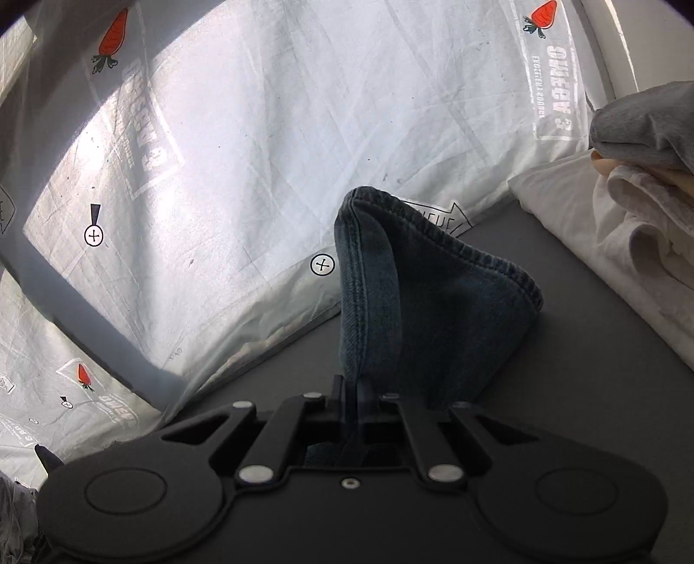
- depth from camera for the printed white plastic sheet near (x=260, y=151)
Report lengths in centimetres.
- About 30.0 centimetres.
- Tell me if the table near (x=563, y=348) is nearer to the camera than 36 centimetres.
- Yes.
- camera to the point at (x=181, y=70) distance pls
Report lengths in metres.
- About 0.212 metres.
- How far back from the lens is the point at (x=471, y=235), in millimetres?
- About 354 millimetres.
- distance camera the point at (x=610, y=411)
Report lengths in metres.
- About 0.154 metres.
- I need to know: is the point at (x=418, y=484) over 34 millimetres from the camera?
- Yes.
